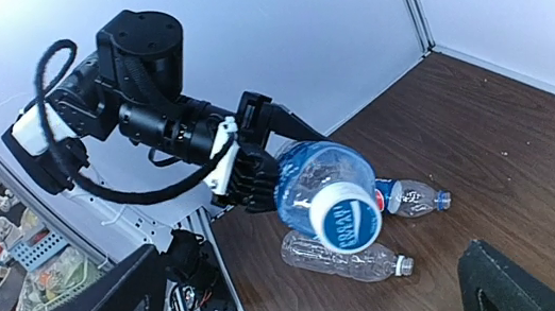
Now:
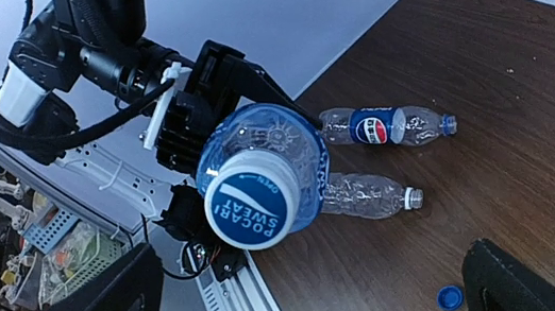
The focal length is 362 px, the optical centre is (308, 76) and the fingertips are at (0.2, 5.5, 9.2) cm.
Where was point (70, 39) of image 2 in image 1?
[110, 93]
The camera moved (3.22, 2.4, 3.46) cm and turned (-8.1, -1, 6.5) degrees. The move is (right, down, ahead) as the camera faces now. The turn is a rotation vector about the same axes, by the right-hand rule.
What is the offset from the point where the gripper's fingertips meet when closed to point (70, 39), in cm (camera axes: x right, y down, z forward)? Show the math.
In image 1: (110, 93)
Lens distortion: too large to triangulate
Estimated depth ≈ 24.9 cm
Right of the camera ≈ -19.3 cm
Down from the camera ≈ -3.0 cm
From the fingertips = (right, down, depth) - fingertips = (-19.3, -3.0, 24.9) - (0.2, 5.5, 9.2) = (-19.5, -8.5, 15.7) cm
Is that point where the fingertips would close? no
